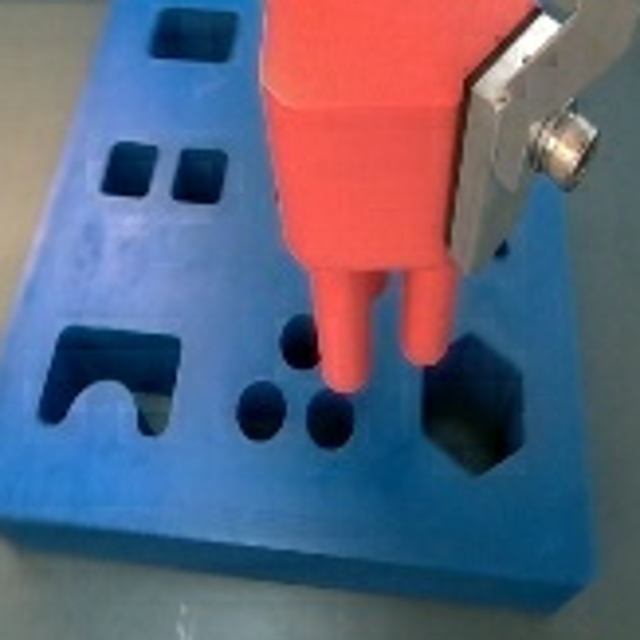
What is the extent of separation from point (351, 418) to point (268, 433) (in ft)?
0.125

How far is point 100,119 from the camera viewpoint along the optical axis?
0.292m

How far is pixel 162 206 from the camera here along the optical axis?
0.894ft

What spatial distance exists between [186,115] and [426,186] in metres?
0.196

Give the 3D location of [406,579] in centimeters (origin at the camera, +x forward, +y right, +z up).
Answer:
(23.3, 3.3, -7.2)

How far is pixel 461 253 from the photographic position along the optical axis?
129mm

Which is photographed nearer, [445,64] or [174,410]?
[445,64]

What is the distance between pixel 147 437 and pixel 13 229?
15.4cm

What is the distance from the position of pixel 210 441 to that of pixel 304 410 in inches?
1.41

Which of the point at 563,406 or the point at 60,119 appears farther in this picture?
the point at 60,119

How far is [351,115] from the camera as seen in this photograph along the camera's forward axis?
4.35 inches

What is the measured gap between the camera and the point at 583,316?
30.0cm

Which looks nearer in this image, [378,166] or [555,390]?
[378,166]

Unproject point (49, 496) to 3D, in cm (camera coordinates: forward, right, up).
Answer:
(23.0, -9.7, -4.7)

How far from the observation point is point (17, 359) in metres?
0.250

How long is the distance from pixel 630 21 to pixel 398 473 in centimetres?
15.9

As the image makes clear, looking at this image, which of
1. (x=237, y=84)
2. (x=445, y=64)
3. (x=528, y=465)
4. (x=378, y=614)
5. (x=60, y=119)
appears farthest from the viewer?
(x=60, y=119)

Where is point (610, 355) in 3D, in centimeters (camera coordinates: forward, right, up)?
(29.2, 14.2, -1.3)

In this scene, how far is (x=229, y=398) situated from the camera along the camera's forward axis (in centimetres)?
24.0

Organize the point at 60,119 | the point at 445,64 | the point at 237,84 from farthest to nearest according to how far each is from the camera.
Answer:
1. the point at 60,119
2. the point at 237,84
3. the point at 445,64

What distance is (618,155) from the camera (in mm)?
334

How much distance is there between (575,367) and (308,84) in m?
0.169

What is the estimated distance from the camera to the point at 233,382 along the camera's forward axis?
0.793 feet
